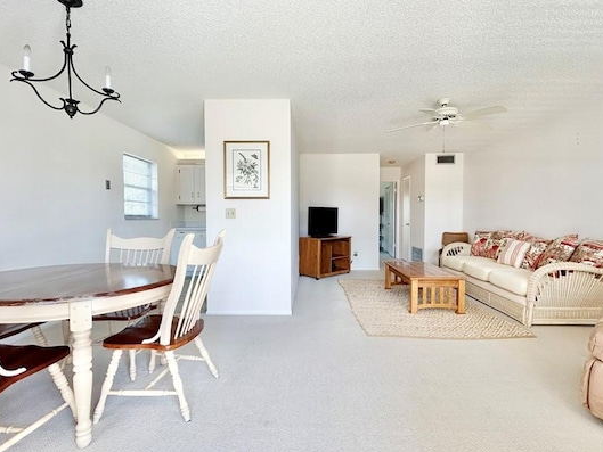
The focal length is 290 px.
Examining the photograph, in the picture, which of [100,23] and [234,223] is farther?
[234,223]

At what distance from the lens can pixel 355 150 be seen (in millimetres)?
5594

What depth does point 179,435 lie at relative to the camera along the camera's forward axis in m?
1.39

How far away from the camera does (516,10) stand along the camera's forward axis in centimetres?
172

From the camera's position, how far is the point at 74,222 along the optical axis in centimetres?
326

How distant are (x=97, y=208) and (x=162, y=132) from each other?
1.51 m

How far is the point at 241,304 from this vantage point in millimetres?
3193

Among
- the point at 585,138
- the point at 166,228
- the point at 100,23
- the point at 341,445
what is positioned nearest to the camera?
the point at 341,445

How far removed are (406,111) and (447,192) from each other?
294cm

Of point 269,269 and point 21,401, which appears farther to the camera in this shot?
point 269,269

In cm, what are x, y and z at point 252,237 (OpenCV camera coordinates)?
(-53, 13, 318)

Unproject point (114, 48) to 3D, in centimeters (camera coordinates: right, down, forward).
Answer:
(-135, -128, 216)

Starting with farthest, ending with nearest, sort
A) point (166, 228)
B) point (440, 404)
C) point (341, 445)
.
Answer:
point (166, 228)
point (440, 404)
point (341, 445)

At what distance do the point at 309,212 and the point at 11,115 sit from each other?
3.94 m

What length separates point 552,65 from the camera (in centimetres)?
234

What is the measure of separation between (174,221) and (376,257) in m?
4.04

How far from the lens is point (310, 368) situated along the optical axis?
2.01 m

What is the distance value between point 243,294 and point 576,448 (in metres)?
2.68

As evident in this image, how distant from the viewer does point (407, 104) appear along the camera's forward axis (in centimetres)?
323

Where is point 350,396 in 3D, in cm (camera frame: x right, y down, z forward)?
(28, 99, 167)

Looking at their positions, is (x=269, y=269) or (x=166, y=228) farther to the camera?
(x=166, y=228)

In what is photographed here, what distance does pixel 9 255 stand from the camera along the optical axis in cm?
256

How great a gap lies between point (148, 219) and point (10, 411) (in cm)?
353
